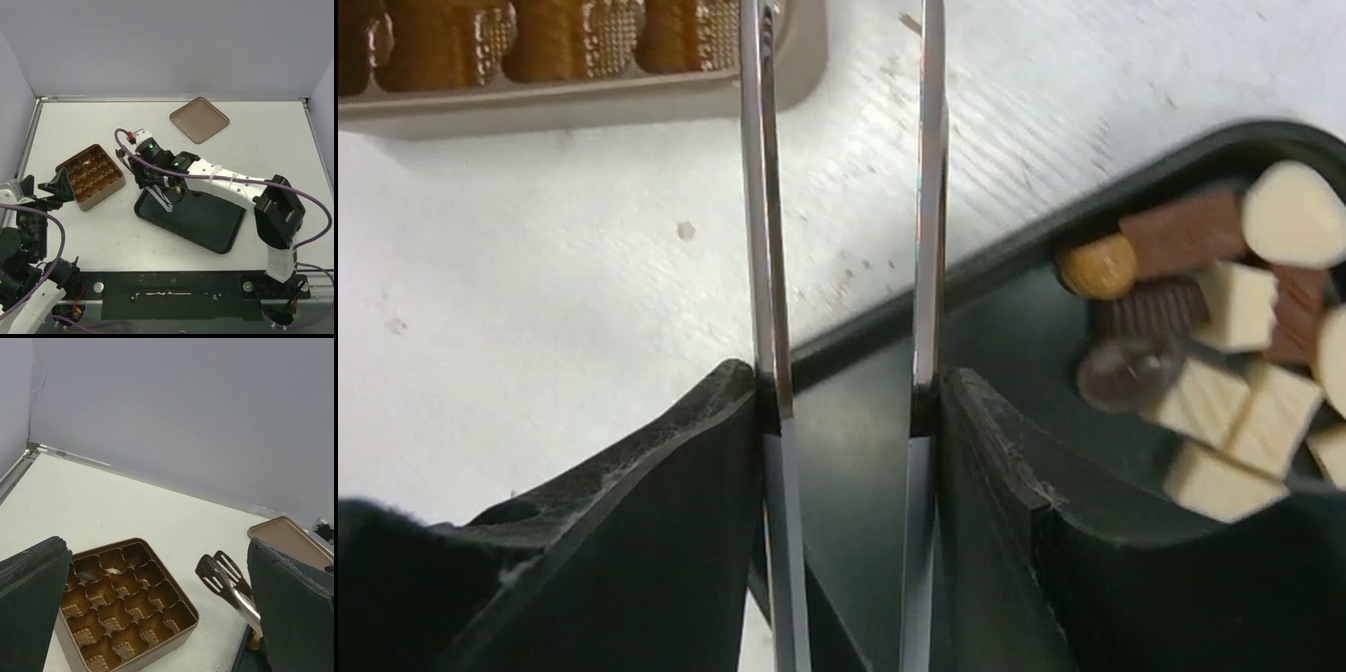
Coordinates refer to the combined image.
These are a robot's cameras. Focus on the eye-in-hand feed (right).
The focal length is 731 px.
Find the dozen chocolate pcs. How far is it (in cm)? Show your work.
Position in the image: (1246, 344)
Opposite edges: (1173, 202), (1287, 474)
Apparent span = sqrt((1287 - 1173)**2 + (474 - 202)**2) = 295 px
Actual span ~ 10.0 cm
Distance = focal length * actual span / apparent span = 731 * 10.0 / 295 = 24.8 cm
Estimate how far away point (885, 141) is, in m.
0.26
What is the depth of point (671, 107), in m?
0.24
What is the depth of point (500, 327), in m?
0.28
